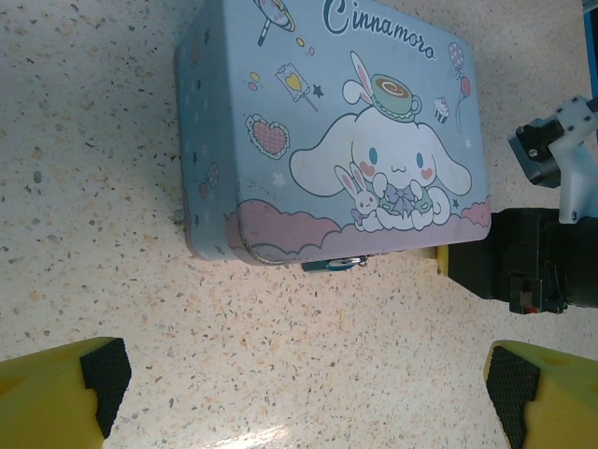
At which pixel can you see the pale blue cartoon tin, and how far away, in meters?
(346, 139), 0.165 meters

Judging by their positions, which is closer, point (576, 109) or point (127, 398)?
point (127, 398)

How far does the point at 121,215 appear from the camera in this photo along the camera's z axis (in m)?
0.179

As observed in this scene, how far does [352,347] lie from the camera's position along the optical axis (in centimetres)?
25.0

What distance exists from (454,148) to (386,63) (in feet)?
0.215

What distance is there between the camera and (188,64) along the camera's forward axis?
0.179m

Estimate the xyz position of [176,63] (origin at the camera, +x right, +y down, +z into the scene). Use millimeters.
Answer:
(-67, -88, 198)

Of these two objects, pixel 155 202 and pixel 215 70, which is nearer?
pixel 215 70

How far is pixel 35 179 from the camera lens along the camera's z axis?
0.160m

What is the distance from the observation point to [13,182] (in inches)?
6.14

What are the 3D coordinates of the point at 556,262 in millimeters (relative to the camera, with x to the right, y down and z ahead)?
(160, 24, 223)

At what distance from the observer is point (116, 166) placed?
0.179m

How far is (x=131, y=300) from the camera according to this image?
17.7 centimetres

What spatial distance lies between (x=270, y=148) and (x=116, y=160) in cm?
8.8

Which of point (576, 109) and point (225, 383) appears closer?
point (225, 383)

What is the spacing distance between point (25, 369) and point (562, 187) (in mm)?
274

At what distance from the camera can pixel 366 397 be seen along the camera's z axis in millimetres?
253

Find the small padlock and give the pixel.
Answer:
(334, 265)

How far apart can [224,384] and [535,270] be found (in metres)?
0.197
